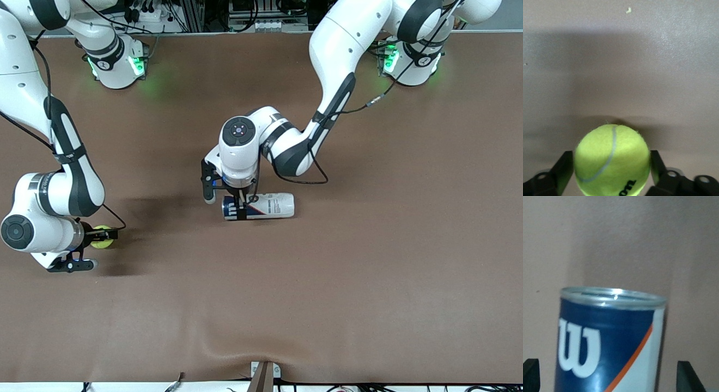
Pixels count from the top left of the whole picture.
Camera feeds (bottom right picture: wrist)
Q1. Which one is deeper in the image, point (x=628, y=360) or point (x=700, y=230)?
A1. point (x=700, y=230)

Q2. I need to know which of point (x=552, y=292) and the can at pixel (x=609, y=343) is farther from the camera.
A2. point (x=552, y=292)

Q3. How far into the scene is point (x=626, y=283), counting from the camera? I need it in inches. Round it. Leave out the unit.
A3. 8

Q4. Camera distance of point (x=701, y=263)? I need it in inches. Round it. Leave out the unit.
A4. 8

